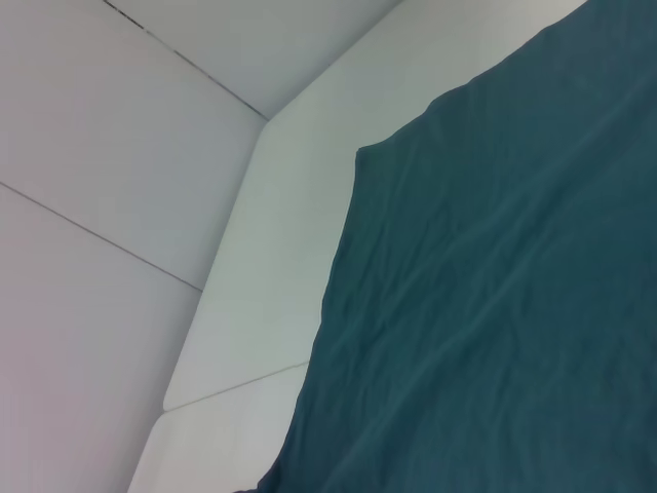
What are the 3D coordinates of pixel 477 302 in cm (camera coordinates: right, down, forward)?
(10.9, 4.1, 47.5)

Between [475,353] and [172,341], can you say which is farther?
[172,341]

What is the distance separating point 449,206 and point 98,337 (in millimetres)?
588

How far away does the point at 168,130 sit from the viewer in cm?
107.6

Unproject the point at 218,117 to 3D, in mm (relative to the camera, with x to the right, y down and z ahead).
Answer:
(-215, -242, 1150)

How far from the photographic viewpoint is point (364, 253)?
652 millimetres

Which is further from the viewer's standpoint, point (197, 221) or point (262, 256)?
point (197, 221)

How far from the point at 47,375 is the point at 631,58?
79.1 cm

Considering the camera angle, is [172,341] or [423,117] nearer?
[423,117]

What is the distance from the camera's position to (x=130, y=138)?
1.025m

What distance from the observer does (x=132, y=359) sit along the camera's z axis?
93.5 cm

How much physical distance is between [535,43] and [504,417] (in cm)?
37.0

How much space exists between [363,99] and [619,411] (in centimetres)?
62.9

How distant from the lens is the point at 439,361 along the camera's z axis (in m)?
0.474

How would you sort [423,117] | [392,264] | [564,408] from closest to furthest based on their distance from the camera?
[564,408] < [392,264] < [423,117]

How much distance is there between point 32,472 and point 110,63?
2.087 ft

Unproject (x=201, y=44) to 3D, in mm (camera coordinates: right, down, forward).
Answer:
(-230, -353, 1081)

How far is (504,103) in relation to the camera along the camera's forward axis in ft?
1.925

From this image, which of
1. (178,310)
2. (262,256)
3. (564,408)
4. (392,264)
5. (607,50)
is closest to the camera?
(564,408)

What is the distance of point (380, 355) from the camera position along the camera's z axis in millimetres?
538

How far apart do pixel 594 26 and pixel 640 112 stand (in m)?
0.134

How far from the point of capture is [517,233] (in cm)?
47.8

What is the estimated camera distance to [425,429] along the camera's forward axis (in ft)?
1.471
